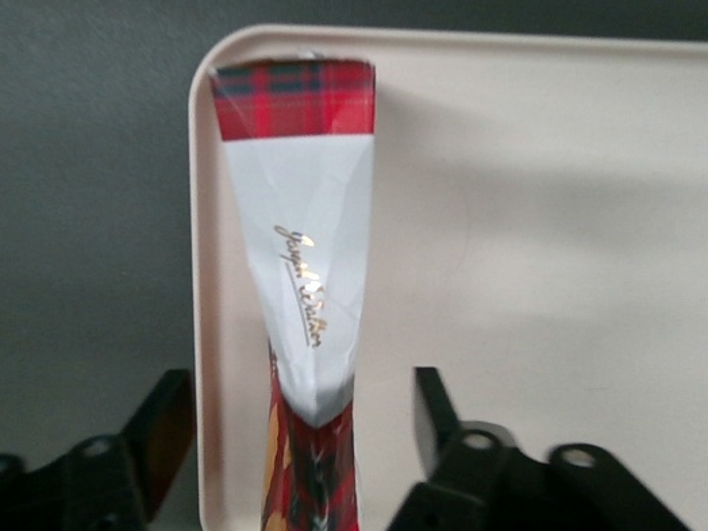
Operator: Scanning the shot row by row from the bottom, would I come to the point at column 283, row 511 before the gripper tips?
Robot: yes
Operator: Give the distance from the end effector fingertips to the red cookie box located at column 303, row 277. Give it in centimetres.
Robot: 4.6 centimeters
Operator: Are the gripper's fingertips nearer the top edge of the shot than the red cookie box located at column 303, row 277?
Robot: no
